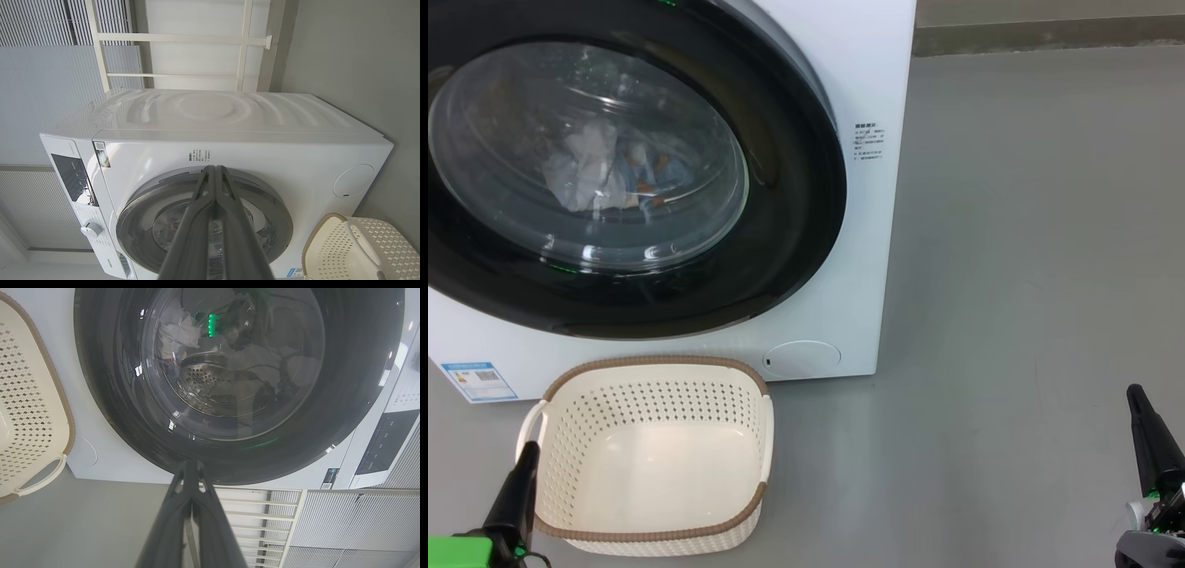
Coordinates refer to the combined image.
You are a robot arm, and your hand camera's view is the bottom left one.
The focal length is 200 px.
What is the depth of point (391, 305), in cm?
21.9
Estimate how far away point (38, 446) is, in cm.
38.9
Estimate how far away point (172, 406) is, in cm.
38.7
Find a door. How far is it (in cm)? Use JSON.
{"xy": [352, 369], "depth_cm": 27.1}
